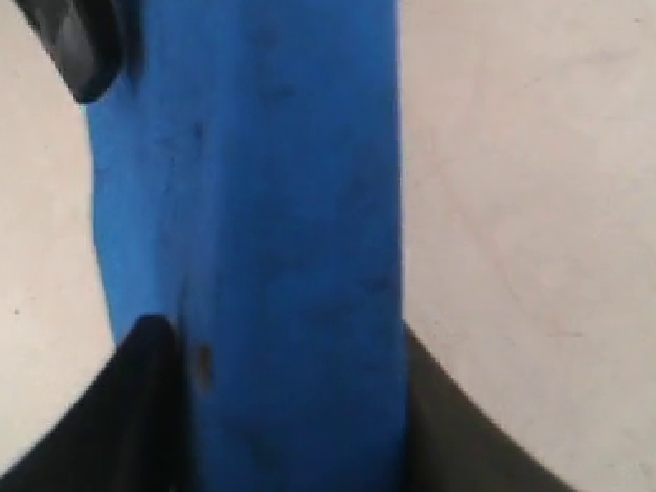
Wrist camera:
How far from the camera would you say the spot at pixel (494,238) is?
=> Depth: 8.1 in.
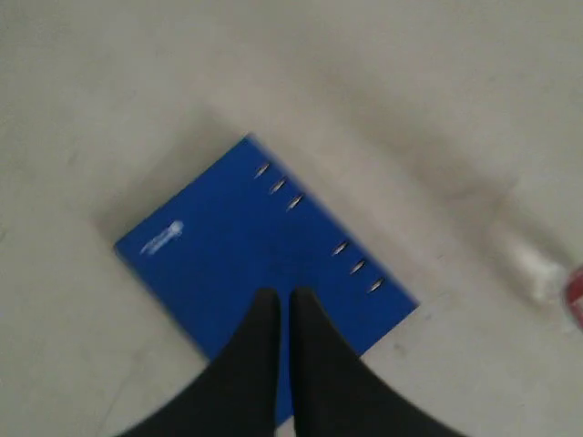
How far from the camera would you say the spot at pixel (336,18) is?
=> Depth: 17.3 in.
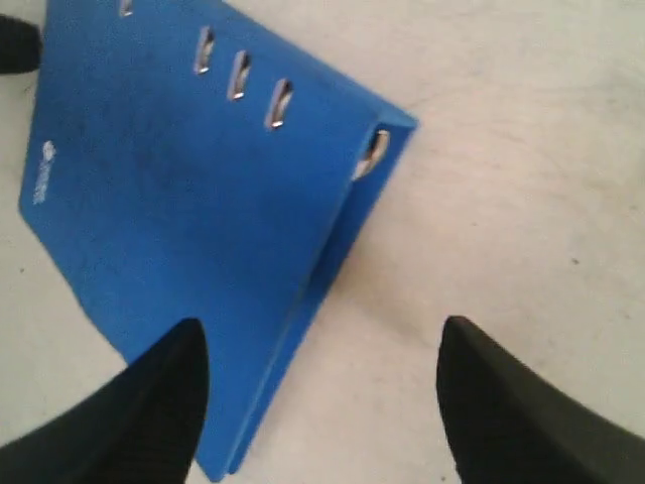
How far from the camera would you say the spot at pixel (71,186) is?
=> Depth: 8.8 in.
